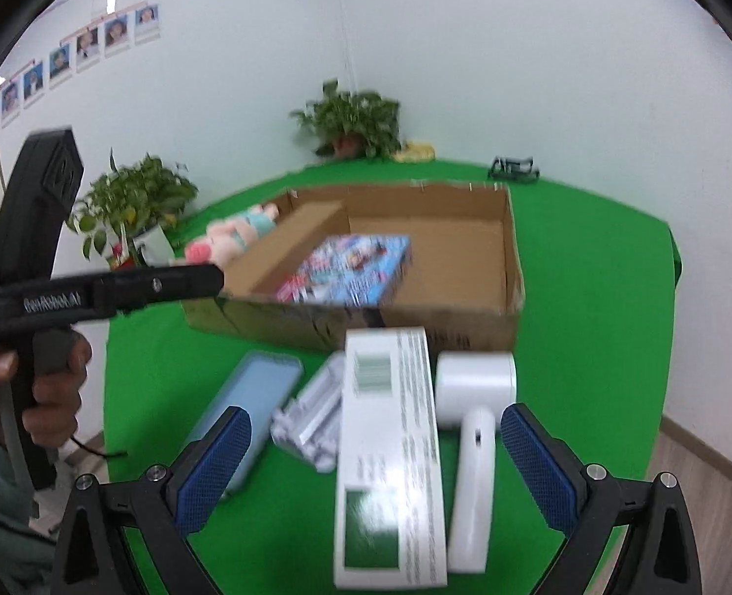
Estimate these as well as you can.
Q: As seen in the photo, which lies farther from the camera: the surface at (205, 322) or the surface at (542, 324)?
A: The surface at (205, 322).
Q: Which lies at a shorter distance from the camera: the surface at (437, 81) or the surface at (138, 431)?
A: The surface at (138, 431).
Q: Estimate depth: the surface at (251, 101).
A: 947 mm.
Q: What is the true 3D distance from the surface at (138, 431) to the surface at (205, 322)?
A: 158 mm.
